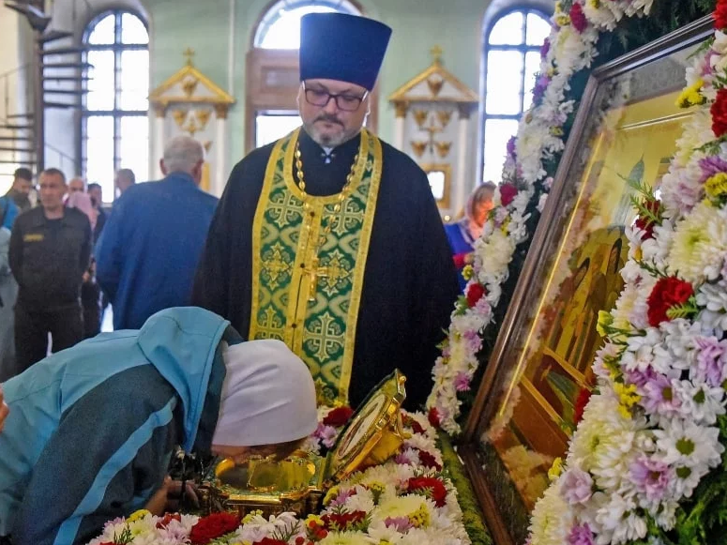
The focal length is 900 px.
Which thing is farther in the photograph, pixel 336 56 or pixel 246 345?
pixel 336 56

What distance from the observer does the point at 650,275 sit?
4.08 feet

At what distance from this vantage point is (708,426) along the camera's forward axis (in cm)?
112

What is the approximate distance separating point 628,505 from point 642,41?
1.07 m

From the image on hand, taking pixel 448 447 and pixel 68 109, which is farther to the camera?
pixel 68 109

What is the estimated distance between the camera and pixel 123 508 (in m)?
1.73

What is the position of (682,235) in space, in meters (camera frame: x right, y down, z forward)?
(0.40, -0.05, 1.19)

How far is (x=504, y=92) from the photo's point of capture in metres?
14.6

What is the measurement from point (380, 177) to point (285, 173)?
341 mm

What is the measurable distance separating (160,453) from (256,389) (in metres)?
0.26

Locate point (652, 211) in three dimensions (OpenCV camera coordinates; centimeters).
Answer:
(40, -8, 131)

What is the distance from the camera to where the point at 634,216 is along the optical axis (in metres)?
1.58

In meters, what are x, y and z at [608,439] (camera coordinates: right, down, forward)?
(0.32, 0.22, 1.21)

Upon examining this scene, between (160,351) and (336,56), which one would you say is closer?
(160,351)

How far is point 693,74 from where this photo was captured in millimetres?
1290

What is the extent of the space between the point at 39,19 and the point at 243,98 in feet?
10.3

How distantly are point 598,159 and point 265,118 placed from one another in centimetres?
1218

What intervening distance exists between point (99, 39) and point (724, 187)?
49.4 feet

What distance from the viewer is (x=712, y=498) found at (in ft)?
3.75

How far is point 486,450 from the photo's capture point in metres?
2.18

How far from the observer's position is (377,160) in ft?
10.4

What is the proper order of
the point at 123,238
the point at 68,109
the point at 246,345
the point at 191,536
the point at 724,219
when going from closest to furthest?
the point at 724,219, the point at 191,536, the point at 246,345, the point at 123,238, the point at 68,109

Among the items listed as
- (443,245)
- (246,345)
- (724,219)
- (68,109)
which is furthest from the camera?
(68,109)
